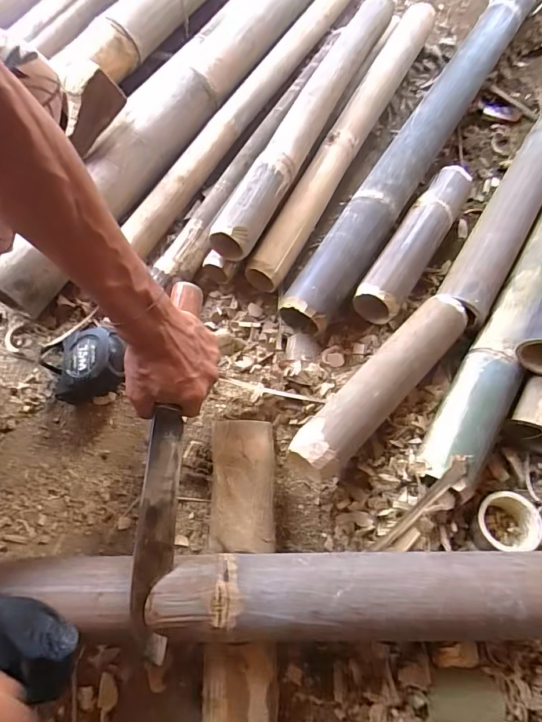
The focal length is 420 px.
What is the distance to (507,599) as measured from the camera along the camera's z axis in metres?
0.363

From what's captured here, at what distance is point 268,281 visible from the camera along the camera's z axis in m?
0.551

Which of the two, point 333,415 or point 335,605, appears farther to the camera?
point 333,415

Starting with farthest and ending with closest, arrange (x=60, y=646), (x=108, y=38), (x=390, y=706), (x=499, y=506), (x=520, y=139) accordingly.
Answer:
1. (x=520, y=139)
2. (x=108, y=38)
3. (x=499, y=506)
4. (x=390, y=706)
5. (x=60, y=646)

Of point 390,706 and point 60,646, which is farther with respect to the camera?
point 390,706

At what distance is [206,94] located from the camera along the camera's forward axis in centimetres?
64.7

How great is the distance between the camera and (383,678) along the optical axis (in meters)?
0.407

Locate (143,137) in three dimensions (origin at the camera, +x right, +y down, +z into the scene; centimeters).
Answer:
(-17.5, -30.7, 57.4)

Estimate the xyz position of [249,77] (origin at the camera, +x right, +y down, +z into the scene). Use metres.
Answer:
(-0.035, -0.475, 0.702)

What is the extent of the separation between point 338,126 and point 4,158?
527 mm

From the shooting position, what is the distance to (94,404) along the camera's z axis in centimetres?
52.5

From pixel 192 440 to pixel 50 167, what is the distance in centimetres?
32.8

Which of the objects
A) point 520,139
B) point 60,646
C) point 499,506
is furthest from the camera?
point 520,139

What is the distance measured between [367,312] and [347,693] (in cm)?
43.0

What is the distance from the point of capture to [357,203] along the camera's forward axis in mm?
583

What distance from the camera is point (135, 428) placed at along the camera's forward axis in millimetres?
513

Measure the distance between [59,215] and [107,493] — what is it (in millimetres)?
326

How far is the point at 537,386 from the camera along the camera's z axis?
49.3cm

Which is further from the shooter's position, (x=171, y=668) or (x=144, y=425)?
(x=144, y=425)

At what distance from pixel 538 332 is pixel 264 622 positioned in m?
0.404

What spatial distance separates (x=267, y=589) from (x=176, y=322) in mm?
251

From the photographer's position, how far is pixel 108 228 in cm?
31.1

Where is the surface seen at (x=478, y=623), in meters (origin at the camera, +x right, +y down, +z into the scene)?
(0.179, 0.227, 0.361)
